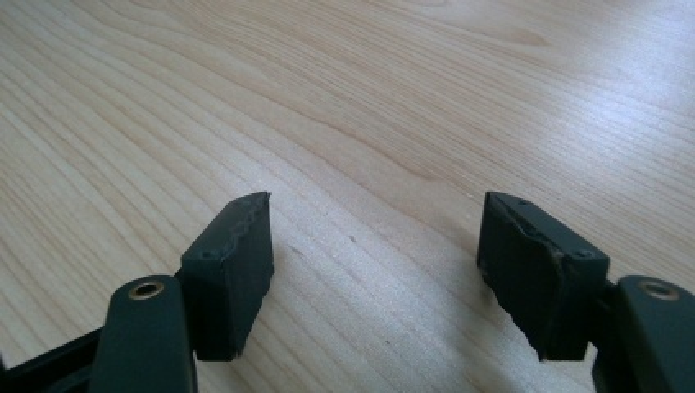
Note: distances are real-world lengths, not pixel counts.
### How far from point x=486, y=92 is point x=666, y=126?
Close to 6.8 centimeters.

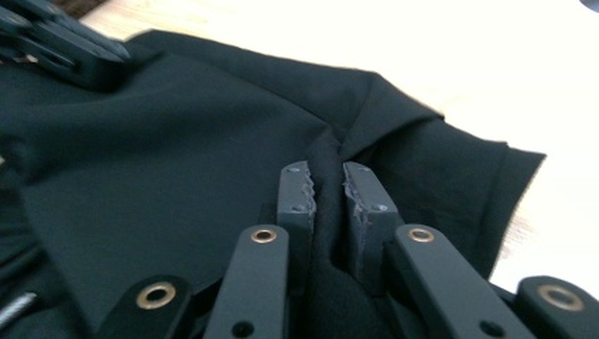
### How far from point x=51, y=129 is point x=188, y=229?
Close to 9.9 centimeters.

